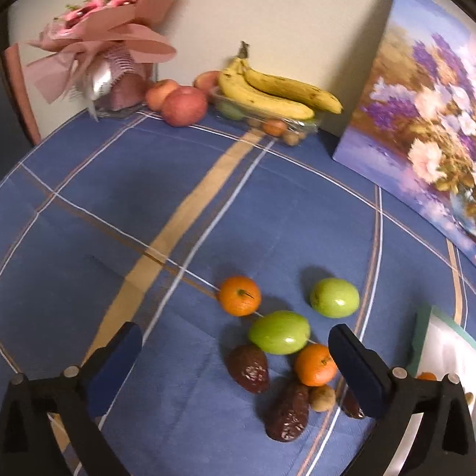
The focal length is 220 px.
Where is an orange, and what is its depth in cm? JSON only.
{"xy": [238, 296], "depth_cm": 18.3}
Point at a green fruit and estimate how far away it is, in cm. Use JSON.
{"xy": [281, 333], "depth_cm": 16.8}
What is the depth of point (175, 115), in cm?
29.4
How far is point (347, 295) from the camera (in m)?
0.186
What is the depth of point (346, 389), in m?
0.175
